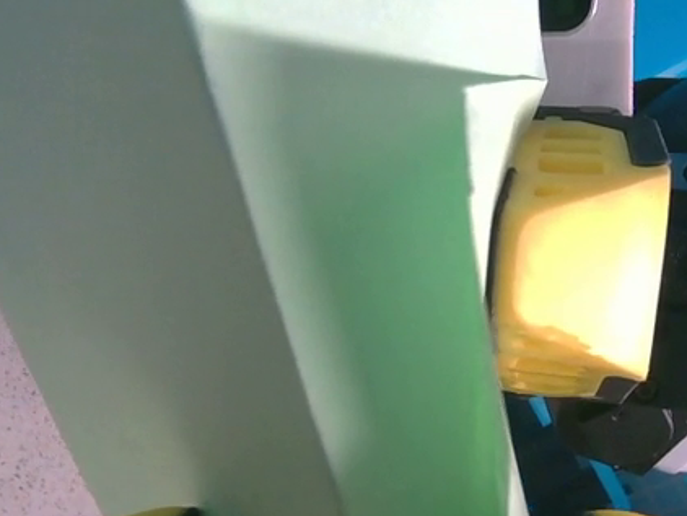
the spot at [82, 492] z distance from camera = 14.9 in
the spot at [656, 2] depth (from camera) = 22.8 in
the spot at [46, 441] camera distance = 14.7 in
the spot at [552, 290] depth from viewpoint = 3.3 in
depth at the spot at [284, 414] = 2.7 in
